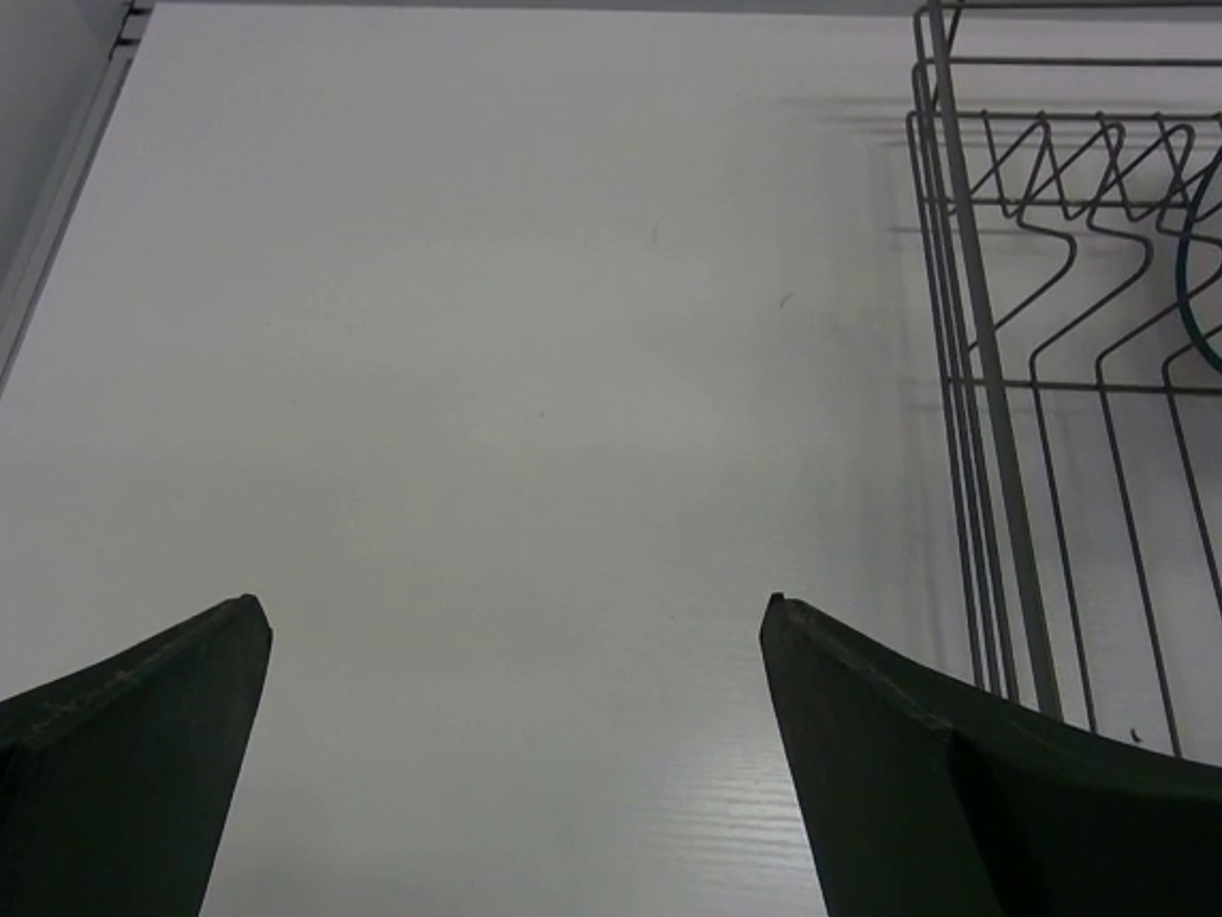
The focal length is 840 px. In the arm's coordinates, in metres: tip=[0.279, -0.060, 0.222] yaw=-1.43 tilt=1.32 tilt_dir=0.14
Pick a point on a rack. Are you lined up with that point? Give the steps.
Rack: pixel (1084, 396)
Spot straight below the gripper: (543, 787)
Error right in the picture ≈ 0.267 m
Error up in the picture ≈ 0.176 m
Picture right, in the arm's axes = (cos(yaw), sin(yaw)) = (cos(-1.43), sin(-1.43)) = (0.140, -0.990)
Picture up, in the arm's axes = (-sin(yaw), cos(yaw)) = (0.990, 0.140)
Move = error right × picture right + error up × picture up = 0.267 × (0.140, -0.990) + 0.176 × (0.990, 0.140) = (0.212, -0.240) m
Target = tip + move = (0.279, -0.060) + (0.212, -0.240) = (0.491, -0.300) m
Distance to move = √(0.212² + (-0.240)²) = 0.320 m
Lined up (within 0.02 m)? 0.320 ≥ 0.02, so no
